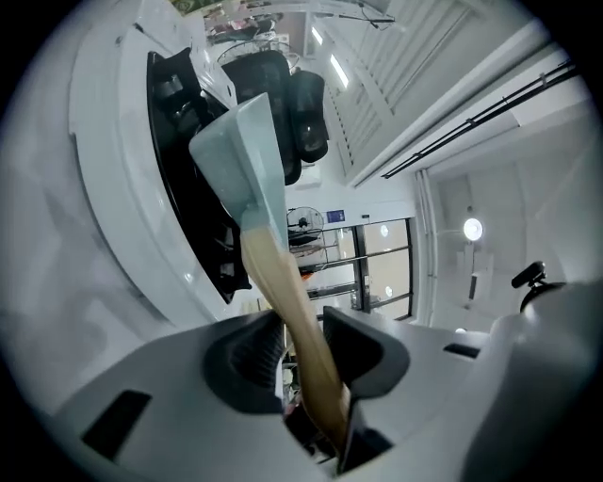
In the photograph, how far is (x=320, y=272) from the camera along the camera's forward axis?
12.080ft

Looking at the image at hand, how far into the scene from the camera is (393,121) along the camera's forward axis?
1359mm

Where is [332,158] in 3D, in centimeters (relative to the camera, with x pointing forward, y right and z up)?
(333.3, 74.7, 207.1)

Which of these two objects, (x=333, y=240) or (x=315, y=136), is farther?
(x=333, y=240)

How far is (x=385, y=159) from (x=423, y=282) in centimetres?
391.1

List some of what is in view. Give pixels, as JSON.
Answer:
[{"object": "wooden handle", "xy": [282, 302]}]

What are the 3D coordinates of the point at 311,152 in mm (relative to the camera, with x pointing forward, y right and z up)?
(546, 35, 364)

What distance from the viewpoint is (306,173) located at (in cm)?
302.9

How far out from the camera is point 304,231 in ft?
10.81

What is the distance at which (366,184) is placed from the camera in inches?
133.90

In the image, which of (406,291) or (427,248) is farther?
(406,291)

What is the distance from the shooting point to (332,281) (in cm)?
371.6

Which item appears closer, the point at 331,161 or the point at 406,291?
the point at 331,161

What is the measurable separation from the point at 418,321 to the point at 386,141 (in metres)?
5.41

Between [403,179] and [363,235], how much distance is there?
6.849 feet

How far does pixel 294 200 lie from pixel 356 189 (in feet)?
5.26

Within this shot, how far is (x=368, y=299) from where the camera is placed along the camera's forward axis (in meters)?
3.75

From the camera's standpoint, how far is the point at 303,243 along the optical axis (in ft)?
10.36
